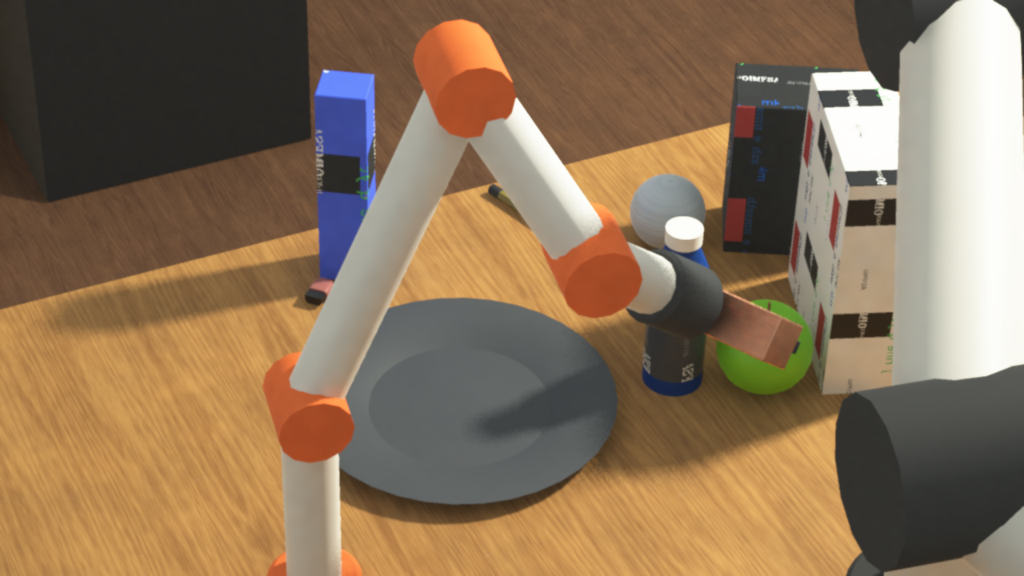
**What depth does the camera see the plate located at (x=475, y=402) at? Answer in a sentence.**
It's roughly 6.5 ft from the lens.

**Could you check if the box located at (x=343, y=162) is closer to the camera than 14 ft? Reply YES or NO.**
YES

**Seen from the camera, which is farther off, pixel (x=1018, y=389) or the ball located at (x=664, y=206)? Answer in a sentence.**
The ball located at (x=664, y=206) is further.

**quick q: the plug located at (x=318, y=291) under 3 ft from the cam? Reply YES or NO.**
NO

